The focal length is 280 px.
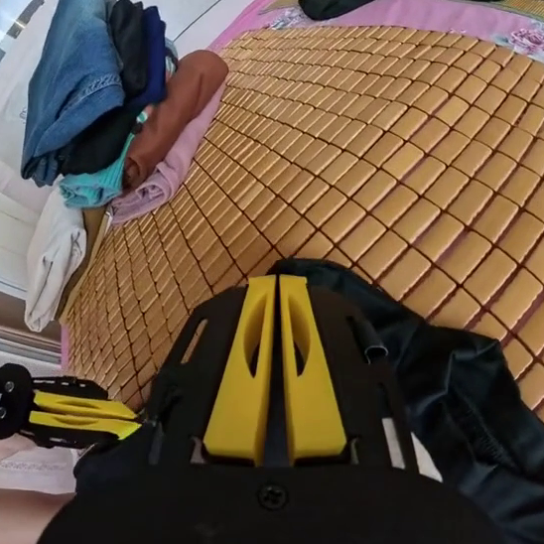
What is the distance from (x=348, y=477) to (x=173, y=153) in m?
0.43

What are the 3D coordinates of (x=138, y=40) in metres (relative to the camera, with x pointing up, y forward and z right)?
(0.319, 0.279, -0.182)

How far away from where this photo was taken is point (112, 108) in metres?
0.29

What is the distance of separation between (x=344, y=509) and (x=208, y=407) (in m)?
0.04

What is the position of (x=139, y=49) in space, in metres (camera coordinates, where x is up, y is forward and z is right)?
(0.305, 0.284, -0.180)

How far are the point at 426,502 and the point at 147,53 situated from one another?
484 millimetres

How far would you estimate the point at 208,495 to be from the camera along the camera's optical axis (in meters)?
0.04

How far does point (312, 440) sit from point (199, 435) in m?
0.03

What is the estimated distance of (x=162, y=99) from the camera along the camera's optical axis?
33.6 cm

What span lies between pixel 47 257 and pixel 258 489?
0.58m

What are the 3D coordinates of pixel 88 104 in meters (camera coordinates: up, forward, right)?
(0.198, 0.252, -0.215)

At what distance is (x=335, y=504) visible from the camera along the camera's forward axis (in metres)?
0.04

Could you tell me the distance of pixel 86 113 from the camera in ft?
0.85

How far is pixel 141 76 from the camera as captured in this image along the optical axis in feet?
0.98

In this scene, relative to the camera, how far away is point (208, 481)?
45 mm

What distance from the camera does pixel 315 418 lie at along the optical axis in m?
0.06

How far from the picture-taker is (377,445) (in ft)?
0.18

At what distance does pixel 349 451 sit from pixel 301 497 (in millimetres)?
19
